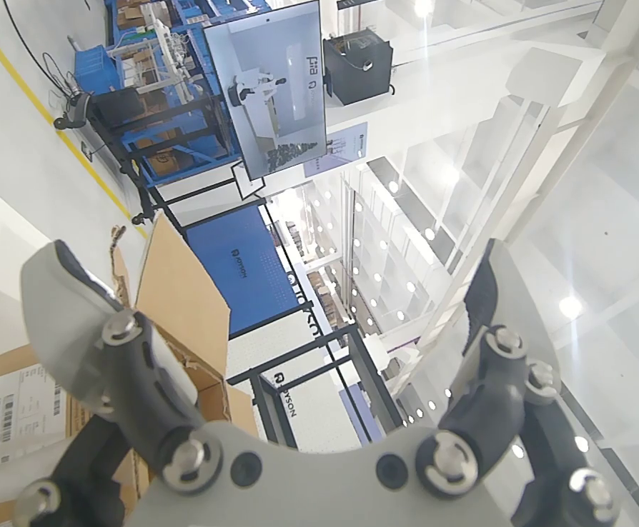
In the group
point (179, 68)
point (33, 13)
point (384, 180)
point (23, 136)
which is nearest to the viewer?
point (23, 136)

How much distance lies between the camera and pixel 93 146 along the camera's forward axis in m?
2.359

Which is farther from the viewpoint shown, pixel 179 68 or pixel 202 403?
pixel 179 68

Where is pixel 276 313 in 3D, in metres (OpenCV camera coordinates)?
(-0.417, 0.482, 3.426)

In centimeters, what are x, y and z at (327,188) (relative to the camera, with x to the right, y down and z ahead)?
(15.5, -142.8, 641.3)

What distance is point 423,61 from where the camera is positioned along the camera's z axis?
12.108ft

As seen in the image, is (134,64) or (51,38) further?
(134,64)

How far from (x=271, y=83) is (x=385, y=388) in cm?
235.7

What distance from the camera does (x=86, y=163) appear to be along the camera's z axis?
2177 millimetres

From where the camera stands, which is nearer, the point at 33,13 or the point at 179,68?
the point at 33,13

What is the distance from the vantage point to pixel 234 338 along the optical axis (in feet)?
11.084

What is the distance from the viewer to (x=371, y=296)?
7.448m

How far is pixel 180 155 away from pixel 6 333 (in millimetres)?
3046

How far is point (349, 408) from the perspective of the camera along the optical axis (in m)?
3.095

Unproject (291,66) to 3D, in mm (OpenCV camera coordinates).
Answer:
(-217, -1497, 2462)

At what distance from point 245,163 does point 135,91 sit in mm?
1002

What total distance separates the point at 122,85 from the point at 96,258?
171.4 centimetres

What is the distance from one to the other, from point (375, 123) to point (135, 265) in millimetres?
2821

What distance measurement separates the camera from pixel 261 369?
1083 millimetres

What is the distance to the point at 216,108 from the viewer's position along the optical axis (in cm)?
251.0

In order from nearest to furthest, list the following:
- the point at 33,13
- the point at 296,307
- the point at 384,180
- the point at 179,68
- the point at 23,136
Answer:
1. the point at 23,136
2. the point at 33,13
3. the point at 179,68
4. the point at 296,307
5. the point at 384,180

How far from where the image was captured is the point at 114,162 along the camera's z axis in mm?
2680

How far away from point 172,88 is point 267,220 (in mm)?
1762
